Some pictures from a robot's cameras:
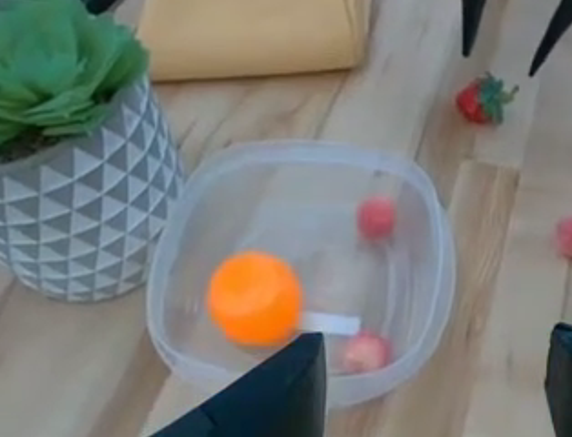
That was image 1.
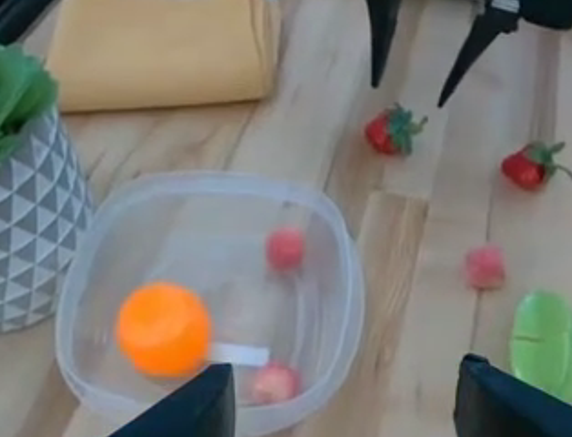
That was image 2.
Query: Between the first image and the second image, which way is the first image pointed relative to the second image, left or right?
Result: left
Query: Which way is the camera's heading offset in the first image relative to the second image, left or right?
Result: left
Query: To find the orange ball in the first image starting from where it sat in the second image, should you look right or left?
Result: right
